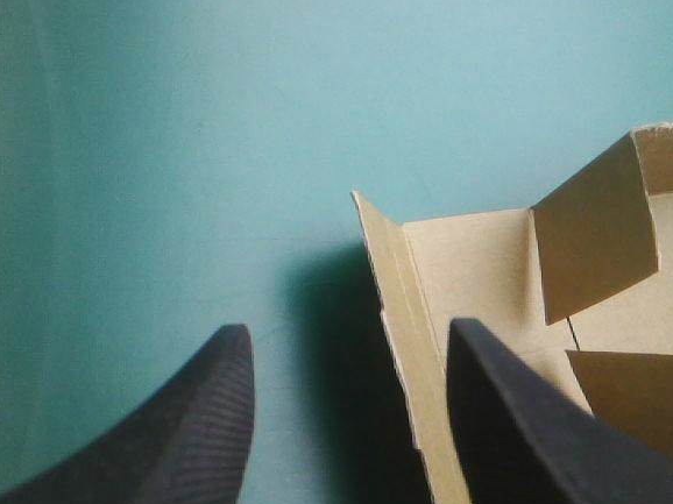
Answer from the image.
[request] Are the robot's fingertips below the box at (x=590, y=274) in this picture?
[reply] Yes.
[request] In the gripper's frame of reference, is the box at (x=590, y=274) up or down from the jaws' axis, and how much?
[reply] For the arm to point straight at the box at (x=590, y=274), its up/down shift in the gripper's own frame is 6.6 cm down.
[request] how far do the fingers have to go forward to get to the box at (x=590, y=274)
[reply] In the pointing direction, the distance still to close between the jaws and the box is 16.9 cm.
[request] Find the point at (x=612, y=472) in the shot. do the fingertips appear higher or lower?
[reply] In the shot, the fingertips appear higher than the point at (x=612, y=472).
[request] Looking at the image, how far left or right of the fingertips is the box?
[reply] The left-right offset of the box with respect to the end effector is 12.8 cm to the right.
